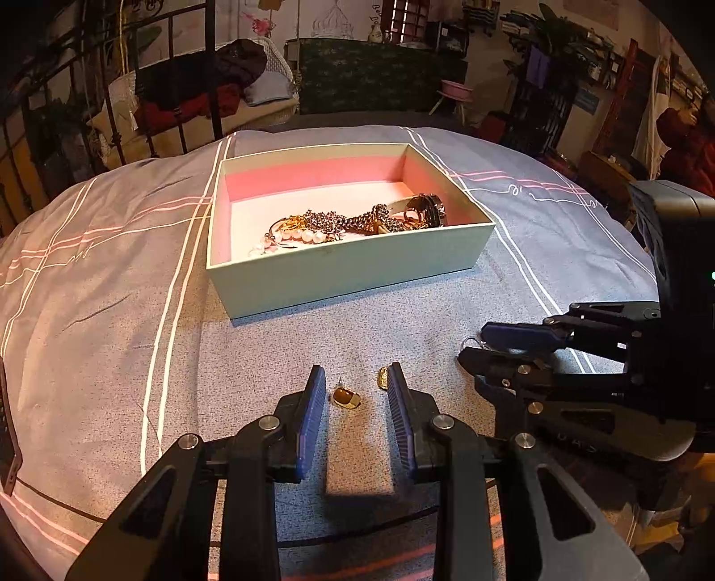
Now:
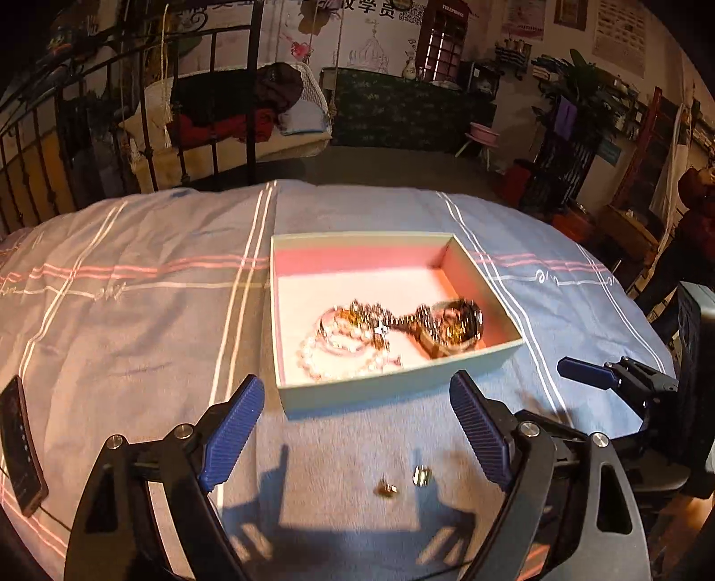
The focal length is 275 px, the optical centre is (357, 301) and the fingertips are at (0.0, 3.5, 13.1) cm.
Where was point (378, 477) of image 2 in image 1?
[334, 381]
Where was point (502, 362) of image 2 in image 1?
[476, 258]
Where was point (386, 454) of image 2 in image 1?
[342, 353]
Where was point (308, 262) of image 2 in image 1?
[259, 182]
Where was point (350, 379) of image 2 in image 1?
[291, 252]
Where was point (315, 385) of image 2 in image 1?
[247, 261]
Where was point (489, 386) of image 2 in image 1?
[463, 283]
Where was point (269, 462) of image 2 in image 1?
[211, 371]
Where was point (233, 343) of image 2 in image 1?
[186, 267]
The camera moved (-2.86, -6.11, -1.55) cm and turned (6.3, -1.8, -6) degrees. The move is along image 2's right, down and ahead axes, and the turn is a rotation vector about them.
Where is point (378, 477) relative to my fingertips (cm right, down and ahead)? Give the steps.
In image 1: (334, 381)
Lens distortion: too large to triangulate
Depth ≈ 16.0 cm
Right of the camera ≈ 1.5 cm
Down from the camera ≈ 12.1 cm
From the fingertips = (right, down, depth) - fingertips = (1.5, 12.1, 16.0) - (0.0, 3.5, 13.1) = (1.5, 8.6, 2.9) cm
Between the fingers? no
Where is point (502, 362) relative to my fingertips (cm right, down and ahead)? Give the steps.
In image 1: (476, 258)
Lens distortion: too large to triangulate
Depth ≈ 22.4 cm
Right of the camera ≈ 13.5 cm
Down from the camera ≈ 5.6 cm
From the fingertips = (right, down, depth) - fingertips = (13.5, 5.6, 22.4) - (0.0, 3.5, 13.1) = (13.5, 2.1, 9.3) cm
Between the fingers? no
